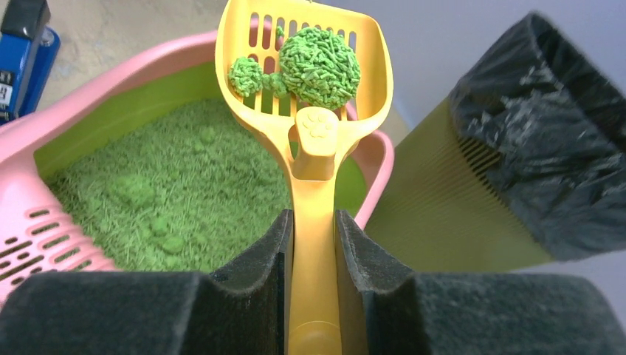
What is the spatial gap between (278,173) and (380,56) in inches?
8.90

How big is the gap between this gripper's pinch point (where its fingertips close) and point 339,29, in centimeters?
13.9

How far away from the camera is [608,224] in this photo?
0.917 ft

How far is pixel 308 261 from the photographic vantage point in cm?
8.6

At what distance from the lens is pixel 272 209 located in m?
0.384

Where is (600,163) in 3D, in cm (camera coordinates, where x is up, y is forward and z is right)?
(1.5, 24.7, 21.9)

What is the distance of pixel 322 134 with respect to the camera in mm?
137

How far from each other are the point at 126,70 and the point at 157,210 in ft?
0.445

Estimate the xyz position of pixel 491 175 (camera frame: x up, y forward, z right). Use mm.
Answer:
(6, 273, 148)

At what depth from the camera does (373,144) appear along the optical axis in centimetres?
36.2

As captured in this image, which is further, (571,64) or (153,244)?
(571,64)

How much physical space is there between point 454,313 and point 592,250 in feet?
1.262

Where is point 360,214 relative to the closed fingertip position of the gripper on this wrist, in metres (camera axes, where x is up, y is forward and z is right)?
(-0.013, 0.146, 0.040)

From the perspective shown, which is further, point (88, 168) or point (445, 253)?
point (445, 253)

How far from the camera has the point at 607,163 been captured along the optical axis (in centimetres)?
24.6

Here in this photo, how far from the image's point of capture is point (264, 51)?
7.98 inches

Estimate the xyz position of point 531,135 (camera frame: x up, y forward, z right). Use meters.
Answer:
(0.037, 0.249, 0.166)

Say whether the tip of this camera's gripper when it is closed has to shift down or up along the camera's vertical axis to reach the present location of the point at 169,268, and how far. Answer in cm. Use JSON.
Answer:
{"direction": "down", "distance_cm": 6.7}

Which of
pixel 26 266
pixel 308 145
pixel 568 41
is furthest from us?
pixel 568 41

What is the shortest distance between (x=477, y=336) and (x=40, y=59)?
480 mm

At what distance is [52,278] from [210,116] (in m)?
0.395

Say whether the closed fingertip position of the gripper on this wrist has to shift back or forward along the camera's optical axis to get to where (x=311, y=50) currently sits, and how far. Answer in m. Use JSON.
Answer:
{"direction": "forward", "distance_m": 0.040}

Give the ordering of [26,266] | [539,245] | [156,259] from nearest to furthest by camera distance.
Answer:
[26,266], [156,259], [539,245]

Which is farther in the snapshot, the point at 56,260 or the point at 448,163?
the point at 448,163

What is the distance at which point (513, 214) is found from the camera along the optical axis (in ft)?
1.046

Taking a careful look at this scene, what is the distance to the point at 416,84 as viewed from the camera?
68.5cm

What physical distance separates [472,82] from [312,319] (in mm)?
327
